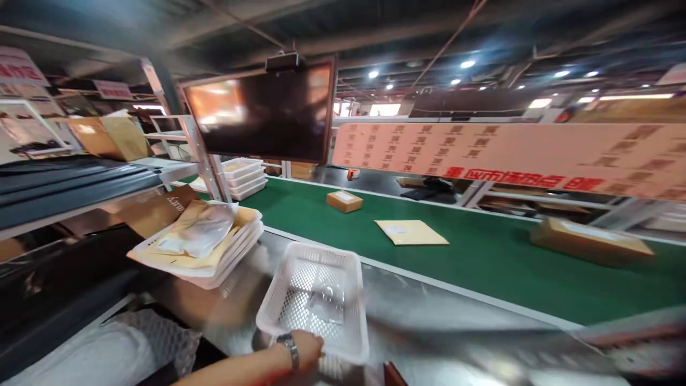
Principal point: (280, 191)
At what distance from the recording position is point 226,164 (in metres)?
1.589

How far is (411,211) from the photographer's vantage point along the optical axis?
53.22 inches

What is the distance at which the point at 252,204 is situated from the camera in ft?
4.660

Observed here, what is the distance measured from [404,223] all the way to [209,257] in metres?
1.087

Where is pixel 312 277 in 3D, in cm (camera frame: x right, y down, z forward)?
(14.0, 50.4, 74.8)

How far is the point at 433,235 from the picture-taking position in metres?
0.936

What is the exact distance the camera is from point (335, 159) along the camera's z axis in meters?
0.519

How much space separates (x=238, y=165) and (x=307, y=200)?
0.801m

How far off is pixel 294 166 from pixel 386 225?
1159mm

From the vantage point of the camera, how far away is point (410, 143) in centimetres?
41.0

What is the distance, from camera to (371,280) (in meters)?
0.754

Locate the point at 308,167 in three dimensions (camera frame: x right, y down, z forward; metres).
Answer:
(0.289, -0.336, 1.782)

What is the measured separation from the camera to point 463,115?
39.31 inches

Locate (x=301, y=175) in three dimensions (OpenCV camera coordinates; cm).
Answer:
(22.0, -22.8, 182.1)

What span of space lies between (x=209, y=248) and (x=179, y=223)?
24.5 cm

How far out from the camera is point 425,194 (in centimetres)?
150.1

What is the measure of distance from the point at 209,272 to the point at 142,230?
1.390 feet
